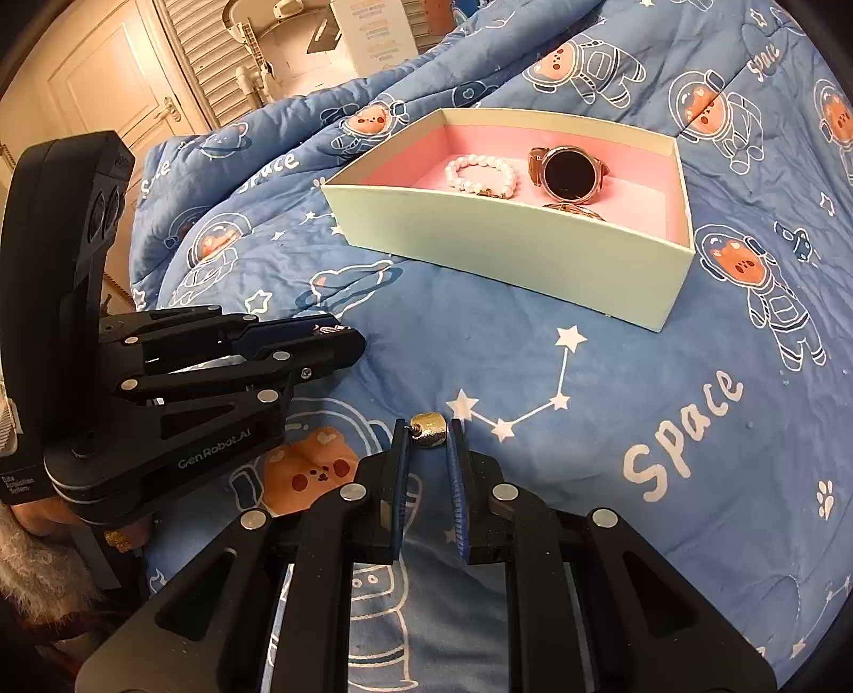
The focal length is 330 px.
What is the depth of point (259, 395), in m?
0.09
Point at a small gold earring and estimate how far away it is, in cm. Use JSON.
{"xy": [429, 429], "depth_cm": 12.0}
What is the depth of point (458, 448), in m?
0.10
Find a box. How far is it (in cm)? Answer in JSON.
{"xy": [512, 251], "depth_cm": 14.1}
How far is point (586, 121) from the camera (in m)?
0.18
